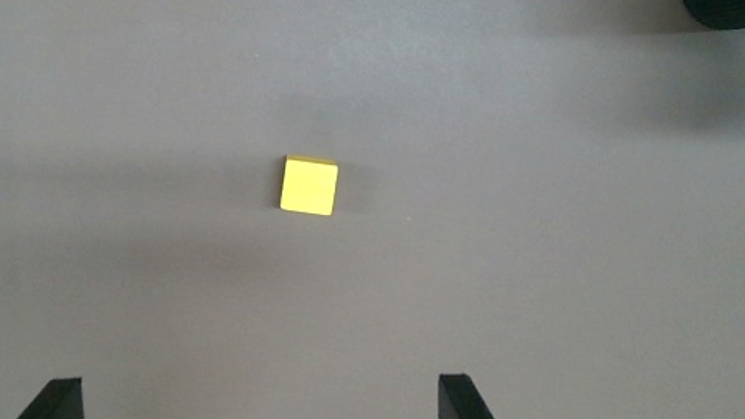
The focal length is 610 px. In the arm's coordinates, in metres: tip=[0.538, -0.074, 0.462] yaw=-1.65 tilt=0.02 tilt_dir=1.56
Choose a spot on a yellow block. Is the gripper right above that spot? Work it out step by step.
Yellow block: pixel (309, 176)
Where the gripper would land: (294, 178)
Offset right in the image ≈ 0.014 m
Offset up in the image ≈ 0.002 m
Image right, in the arm's axes = (cos(yaw), sin(yaw)) = (cos(-1.65), sin(-1.65)) = (-0.079, -0.997)
Image up, in the arm's axes = (-sin(yaw), cos(yaw)) = (0.997, -0.079)
Move = offset right × image right + offset up × image up = 0.014 × (-0.079, -0.997) + 0.002 × (0.997, -0.079) = (0.001, -0.014) m
Target = tip + move = (0.538, -0.074) + (0.001, -0.014) = (0.539, -0.088) m
Length of the move = √(0.001² + (-0.014)²) = 0.014 m
Lined up (within 0.02 m)? 0.014 < 0.02, so yes
